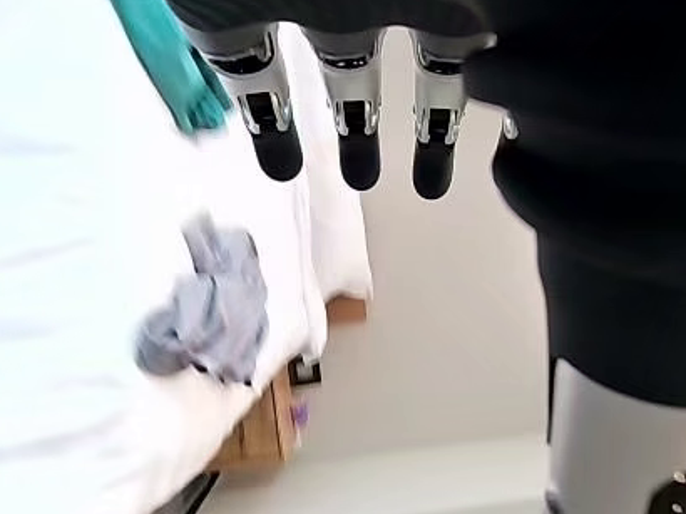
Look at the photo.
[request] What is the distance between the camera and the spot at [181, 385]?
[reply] Looks like 54.7 centimetres.
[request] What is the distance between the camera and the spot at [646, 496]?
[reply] Looks like 6.9 centimetres.
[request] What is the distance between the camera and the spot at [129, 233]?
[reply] Looks like 50.8 centimetres.
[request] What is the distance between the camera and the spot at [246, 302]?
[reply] Looks like 63.1 centimetres.
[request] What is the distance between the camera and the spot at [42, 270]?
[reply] Looks like 46.3 centimetres.
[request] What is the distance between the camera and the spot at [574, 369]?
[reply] Looks like 7.0 centimetres.
